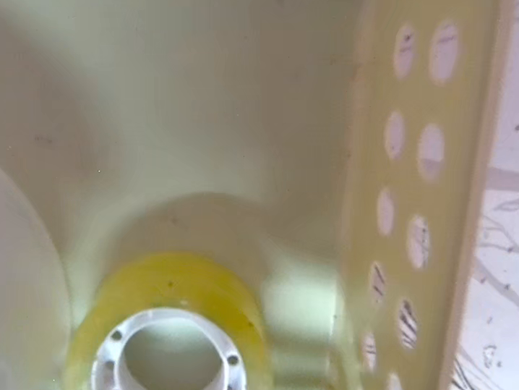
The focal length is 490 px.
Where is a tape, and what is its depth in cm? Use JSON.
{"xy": [167, 370], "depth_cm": 13.4}
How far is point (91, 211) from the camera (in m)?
0.123
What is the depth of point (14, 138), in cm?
11.8
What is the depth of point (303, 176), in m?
0.121
